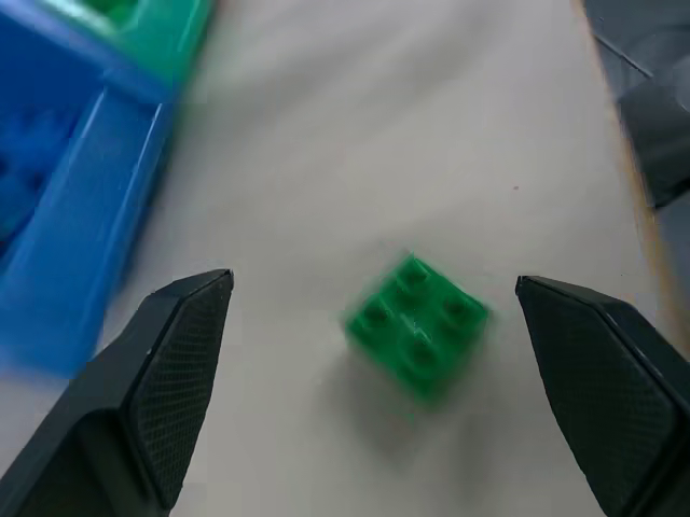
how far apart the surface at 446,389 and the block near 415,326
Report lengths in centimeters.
Measured in 3D, the distance from the surface at 446,389 to the block near 415,326 is 2.1 centimeters.
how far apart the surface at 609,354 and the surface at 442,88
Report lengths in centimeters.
Measured in 3D, the distance from the surface at 609,354 to the surface at 442,88 is 16.0 centimeters.
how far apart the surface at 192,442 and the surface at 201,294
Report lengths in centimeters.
Measured in 3D, the distance from the surface at 192,442 to the surface at 201,294 is 2.7 centimeters.
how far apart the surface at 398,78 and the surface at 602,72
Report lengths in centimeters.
Measured in 3D, the distance from the surface at 398,78 to the surface at 602,72 is 8.9 centimeters.
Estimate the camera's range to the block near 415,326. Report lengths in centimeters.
The z-distance from the camera to the block near 415,326 is 12.1 centimeters.
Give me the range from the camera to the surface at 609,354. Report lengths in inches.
From the lens, the surface at 609,354 is about 2.7 inches away.
